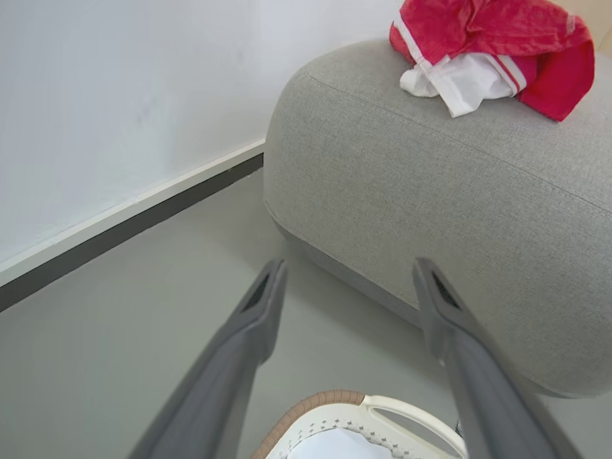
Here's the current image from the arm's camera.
(1) How far from the camera would you say the sofa seen at (495, 210) is?
Solution: 288mm
(2) Please report the distance between the lens and the spot at (198, 46).
Solution: 515mm
(3) Determine whether the spot at (211, 180) or the spot at (523, 106) is closer to the camera.
Solution: The spot at (523, 106)
(4) How far is the clothing seen at (495, 44) from the spot at (523, 106)?
Solution: 75mm
(5) How far is the sofa seen at (495, 210) to the spot at (521, 247)?
Solution: 46mm
